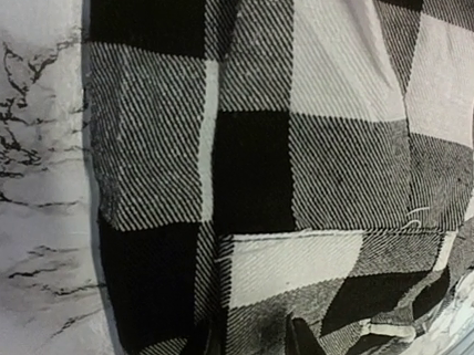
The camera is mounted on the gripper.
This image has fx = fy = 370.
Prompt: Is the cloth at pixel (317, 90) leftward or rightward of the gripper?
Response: Right.

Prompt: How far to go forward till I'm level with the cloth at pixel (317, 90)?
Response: 2.3 centimeters.

